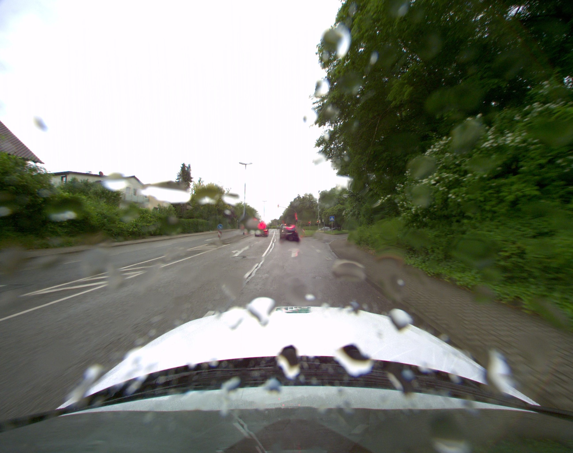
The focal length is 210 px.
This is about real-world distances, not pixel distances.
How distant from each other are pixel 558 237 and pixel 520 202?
173 cm

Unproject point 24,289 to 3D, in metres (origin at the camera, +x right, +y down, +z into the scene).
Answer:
(-6.57, 1.57, 5.30)

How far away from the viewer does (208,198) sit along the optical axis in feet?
150

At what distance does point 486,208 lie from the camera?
16.1ft

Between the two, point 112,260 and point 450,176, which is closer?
point 450,176

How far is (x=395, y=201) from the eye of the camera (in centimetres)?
914

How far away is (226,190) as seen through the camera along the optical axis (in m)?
51.5

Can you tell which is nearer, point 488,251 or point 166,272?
point 488,251

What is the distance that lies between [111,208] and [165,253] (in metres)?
11.7

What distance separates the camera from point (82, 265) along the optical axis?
863cm

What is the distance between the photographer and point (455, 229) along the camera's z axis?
6.06 m

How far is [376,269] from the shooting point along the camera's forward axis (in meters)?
7.13

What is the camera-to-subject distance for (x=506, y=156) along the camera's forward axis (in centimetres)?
479

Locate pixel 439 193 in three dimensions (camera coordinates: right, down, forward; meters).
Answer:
(4.30, -0.92, 6.21)

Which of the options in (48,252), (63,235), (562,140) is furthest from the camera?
(63,235)

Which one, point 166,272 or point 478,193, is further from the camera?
point 166,272

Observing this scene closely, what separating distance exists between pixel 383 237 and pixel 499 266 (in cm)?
601

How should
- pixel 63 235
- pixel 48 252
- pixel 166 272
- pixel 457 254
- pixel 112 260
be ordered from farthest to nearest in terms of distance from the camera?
pixel 63 235, pixel 48 252, pixel 112 260, pixel 166 272, pixel 457 254

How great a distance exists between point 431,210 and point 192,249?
42.1 ft

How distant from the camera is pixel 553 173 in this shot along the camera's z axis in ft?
14.5

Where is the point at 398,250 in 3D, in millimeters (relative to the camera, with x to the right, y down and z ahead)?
(4542, 1044, 9025)

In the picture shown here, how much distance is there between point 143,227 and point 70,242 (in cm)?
781

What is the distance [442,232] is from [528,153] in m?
2.71
